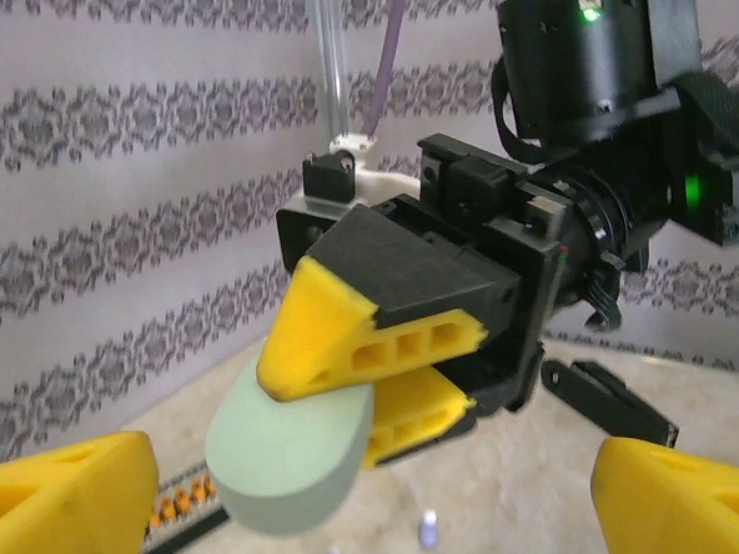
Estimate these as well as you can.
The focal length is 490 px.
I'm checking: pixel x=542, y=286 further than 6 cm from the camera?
Yep

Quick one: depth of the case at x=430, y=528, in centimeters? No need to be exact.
Around 39 cm

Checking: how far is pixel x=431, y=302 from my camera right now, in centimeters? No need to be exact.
Around 13 cm

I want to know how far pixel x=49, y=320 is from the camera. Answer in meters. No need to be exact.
Around 0.50 m

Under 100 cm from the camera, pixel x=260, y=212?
Yep

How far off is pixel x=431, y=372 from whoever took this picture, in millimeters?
Around 172 mm

